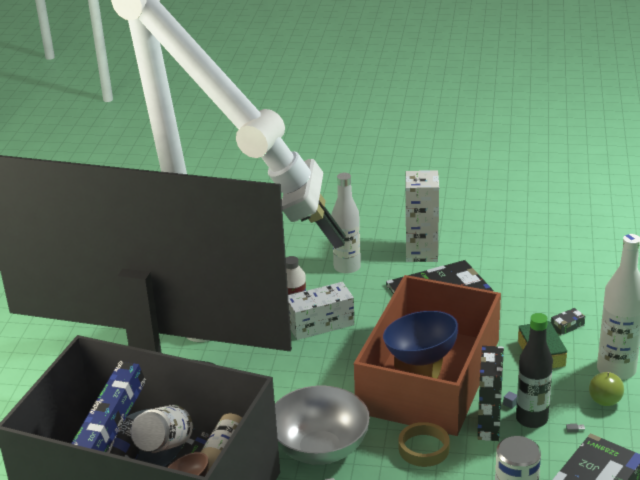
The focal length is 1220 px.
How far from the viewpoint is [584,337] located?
2462 mm

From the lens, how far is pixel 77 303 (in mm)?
2318

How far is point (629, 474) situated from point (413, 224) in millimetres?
811

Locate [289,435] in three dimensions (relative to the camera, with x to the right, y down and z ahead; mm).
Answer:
(-56, 359, 2233)

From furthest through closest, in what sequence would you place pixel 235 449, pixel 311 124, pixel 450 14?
1. pixel 450 14
2. pixel 311 124
3. pixel 235 449

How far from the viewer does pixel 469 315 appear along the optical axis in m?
2.449

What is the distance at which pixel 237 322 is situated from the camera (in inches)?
88.09

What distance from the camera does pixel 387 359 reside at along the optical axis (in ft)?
7.952

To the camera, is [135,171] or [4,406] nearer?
[135,171]

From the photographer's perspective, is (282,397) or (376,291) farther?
(376,291)

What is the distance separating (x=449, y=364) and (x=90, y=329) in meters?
0.756

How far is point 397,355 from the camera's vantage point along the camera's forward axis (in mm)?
2250

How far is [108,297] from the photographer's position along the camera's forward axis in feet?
7.508

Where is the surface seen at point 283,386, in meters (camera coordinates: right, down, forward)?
(-0.071, 0.286, 2.371)

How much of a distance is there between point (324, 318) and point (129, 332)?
420 millimetres

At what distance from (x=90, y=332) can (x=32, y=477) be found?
1.880ft

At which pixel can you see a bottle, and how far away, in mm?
(534, 376), 2176 mm

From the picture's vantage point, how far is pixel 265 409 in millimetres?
2044
